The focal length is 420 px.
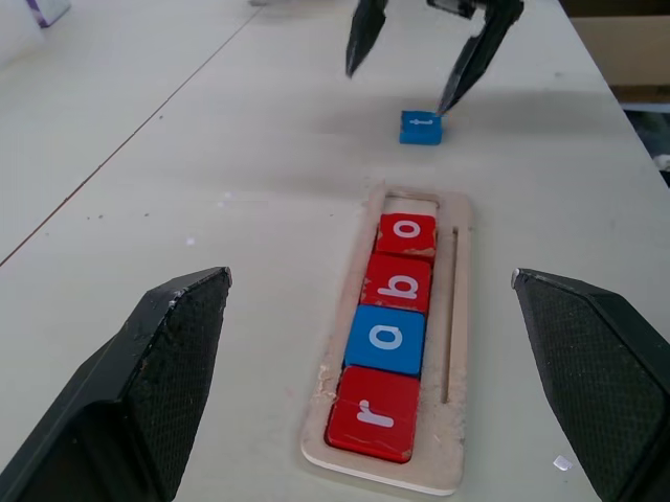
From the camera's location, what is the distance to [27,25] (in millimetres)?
421

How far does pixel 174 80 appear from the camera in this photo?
389 mm

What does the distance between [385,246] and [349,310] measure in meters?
0.042

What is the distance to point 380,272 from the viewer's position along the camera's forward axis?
204 millimetres

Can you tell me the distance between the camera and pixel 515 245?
0.229 meters

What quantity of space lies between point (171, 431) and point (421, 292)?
0.144 meters

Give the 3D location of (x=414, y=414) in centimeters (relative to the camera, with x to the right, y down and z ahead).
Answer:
(2.9, 6.2, 15.5)

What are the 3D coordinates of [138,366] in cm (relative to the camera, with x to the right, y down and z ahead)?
(-3.0, 1.7, 6.1)

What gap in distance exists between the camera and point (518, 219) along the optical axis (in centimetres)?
24.4

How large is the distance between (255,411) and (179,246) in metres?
0.111

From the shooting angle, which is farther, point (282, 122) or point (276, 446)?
point (282, 122)

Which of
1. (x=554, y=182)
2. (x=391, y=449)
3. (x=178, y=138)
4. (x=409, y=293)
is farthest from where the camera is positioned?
(x=178, y=138)

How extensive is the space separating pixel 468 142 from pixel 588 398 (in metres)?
0.259

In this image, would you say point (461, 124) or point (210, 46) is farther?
point (210, 46)

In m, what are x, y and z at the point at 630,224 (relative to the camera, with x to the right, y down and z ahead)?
(0.173, -0.016, 0.239)

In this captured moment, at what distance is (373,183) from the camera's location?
27.1 centimetres

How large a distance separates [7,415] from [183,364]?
0.147m

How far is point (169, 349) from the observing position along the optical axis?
0.228 ft

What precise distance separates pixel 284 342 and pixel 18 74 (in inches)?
16.64

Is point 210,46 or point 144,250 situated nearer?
point 144,250

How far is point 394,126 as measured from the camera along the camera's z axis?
32.2 cm

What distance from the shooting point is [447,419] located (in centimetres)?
15.7

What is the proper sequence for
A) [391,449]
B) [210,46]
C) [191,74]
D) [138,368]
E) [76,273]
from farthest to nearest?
[210,46] > [191,74] > [76,273] > [391,449] > [138,368]
